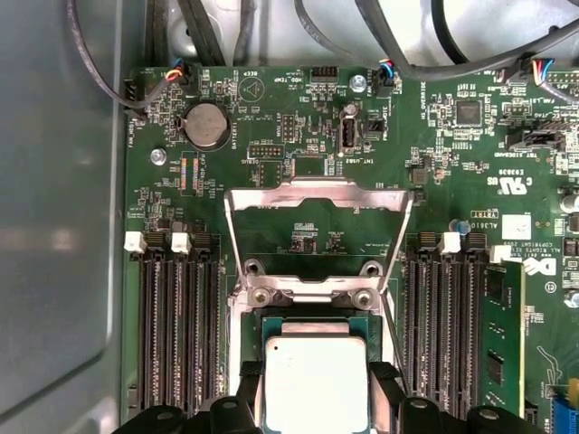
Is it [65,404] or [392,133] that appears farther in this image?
[392,133]

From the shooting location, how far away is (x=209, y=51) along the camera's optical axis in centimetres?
18.2

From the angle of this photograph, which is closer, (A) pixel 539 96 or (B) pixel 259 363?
(B) pixel 259 363

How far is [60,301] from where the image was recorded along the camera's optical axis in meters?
0.13

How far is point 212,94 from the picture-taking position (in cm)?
17.2

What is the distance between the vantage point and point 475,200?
0.544 feet

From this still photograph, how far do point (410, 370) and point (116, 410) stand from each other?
0.14 meters

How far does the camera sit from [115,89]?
0.16 meters

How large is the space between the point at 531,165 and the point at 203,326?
17.1 centimetres

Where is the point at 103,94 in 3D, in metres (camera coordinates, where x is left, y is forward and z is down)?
(0.082, 0.157, -0.056)

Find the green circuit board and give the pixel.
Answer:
[272, 136]

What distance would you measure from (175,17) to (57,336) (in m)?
0.16

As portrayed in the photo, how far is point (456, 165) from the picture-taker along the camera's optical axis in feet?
0.55

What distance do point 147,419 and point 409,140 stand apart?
0.15m

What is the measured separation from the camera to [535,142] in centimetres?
15.8

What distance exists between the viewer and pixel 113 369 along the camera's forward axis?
0.17 metres

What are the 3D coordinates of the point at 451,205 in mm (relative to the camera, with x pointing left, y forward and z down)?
(-76, 166, -8)

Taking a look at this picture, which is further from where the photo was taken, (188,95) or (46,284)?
(188,95)
